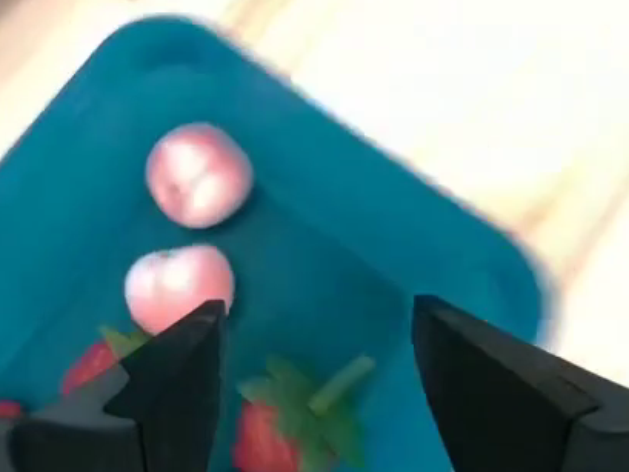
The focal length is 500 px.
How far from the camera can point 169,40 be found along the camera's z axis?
127 mm

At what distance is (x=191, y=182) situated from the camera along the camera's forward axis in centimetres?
15.1

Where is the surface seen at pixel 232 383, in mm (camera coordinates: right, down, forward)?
(-28, 50, 167)

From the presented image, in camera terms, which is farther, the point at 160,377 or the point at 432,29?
the point at 432,29

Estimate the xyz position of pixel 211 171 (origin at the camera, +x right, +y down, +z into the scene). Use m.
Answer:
(-0.032, -0.020, 0.152)

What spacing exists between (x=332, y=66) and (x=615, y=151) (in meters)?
0.113

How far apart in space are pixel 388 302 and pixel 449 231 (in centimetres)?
4.6

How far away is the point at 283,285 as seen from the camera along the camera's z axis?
17.6cm

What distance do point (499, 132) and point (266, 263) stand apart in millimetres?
102

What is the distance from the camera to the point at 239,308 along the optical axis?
0.173 m

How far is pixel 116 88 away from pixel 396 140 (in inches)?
4.04

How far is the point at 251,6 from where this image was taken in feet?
0.637

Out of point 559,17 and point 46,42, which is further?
point 559,17

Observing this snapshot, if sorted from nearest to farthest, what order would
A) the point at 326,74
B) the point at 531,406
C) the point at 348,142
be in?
the point at 531,406 → the point at 348,142 → the point at 326,74

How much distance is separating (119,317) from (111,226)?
0.106ft

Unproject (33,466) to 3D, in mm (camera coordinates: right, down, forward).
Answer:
(-21, 18, 36)

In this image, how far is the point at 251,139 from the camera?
15.1 centimetres

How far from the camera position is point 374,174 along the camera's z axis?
5.45 inches

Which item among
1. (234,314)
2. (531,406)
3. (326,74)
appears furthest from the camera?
(326,74)

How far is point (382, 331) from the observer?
17.6 cm

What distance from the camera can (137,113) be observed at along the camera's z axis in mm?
147

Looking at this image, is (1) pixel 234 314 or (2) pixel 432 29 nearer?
(1) pixel 234 314
